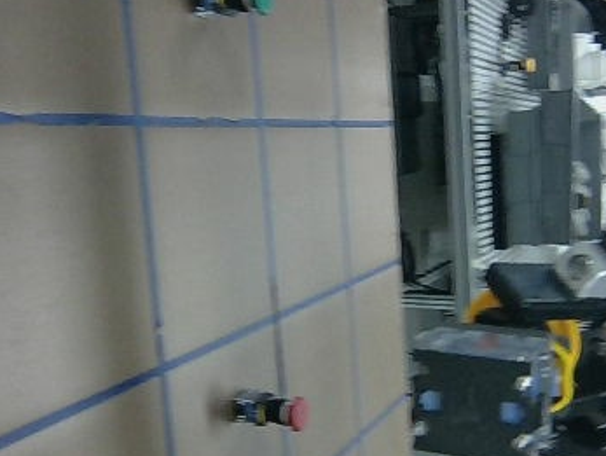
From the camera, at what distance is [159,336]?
31.36 inches

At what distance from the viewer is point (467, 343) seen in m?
0.35

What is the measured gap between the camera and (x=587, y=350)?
36.7 cm

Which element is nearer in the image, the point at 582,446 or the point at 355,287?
the point at 582,446

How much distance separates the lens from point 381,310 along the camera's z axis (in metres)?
1.36

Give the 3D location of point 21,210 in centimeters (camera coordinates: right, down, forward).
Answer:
(-21.6, -1.3, 63.1)

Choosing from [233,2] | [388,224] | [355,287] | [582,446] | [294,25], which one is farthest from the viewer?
[388,224]

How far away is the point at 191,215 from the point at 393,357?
2.254 feet

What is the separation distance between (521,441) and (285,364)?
717 millimetres

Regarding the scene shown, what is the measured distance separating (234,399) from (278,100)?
363 mm

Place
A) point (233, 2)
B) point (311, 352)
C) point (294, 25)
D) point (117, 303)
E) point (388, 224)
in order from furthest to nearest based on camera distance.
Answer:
1. point (388, 224)
2. point (311, 352)
3. point (294, 25)
4. point (233, 2)
5. point (117, 303)

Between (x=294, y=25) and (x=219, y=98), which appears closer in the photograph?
(x=219, y=98)

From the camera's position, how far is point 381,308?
136.5 cm

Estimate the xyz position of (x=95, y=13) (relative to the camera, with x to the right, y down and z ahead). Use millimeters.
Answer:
(-176, -182, 701)

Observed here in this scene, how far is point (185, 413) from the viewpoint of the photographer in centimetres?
84.1

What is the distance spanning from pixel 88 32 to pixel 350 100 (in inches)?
22.41

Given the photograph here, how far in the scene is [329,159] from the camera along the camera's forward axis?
115.2cm

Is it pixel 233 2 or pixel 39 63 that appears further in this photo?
pixel 233 2

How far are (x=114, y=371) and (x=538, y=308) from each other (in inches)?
18.79

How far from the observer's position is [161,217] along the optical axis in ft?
2.61

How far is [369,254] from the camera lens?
4.277 feet

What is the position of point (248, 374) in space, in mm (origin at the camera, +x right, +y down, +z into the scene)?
(-64, 174, 960)

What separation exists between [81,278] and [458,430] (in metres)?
0.43
